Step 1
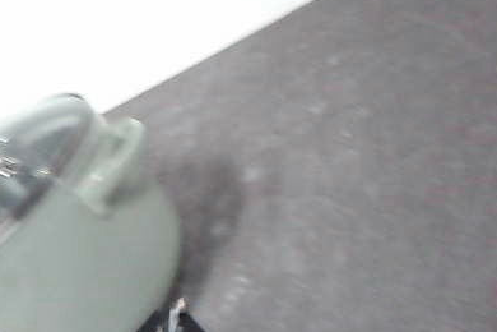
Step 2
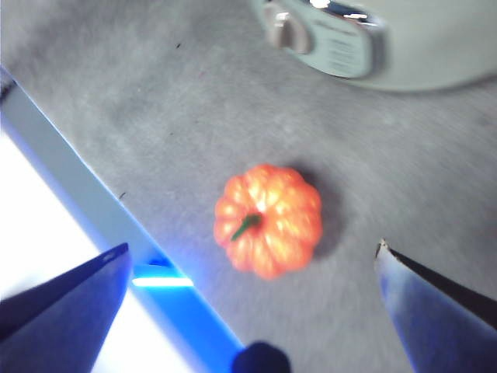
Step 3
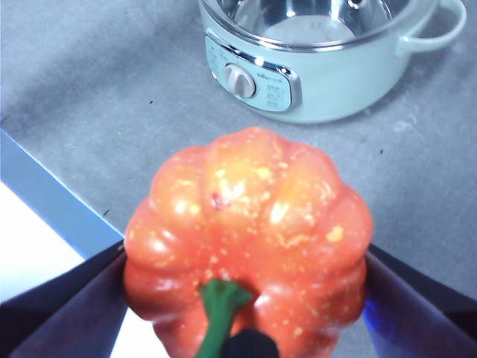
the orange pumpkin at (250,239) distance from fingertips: 4.3 cm
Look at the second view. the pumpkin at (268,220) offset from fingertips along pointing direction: 10.9 cm
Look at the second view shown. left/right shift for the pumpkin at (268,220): right: 1.0 cm
